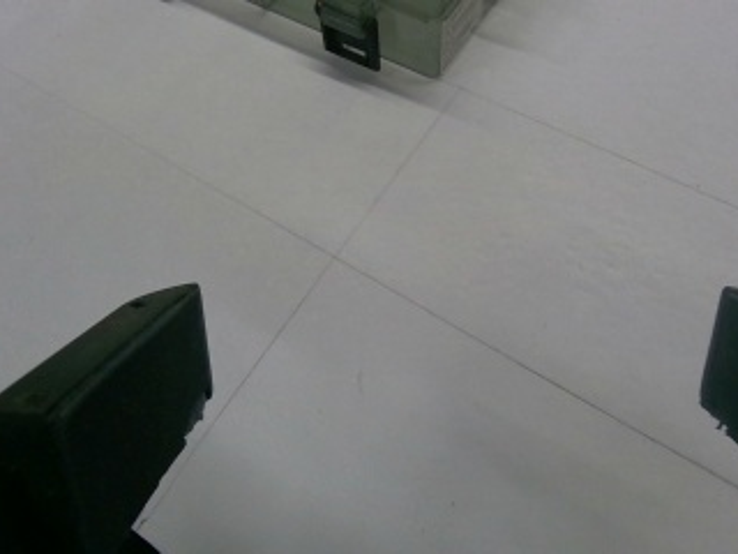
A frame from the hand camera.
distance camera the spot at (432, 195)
193 millimetres.
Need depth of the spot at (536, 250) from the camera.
179 millimetres.
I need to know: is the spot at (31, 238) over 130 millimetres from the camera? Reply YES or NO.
YES.
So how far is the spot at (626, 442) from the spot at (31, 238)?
233 millimetres.
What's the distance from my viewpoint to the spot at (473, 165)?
196 millimetres.
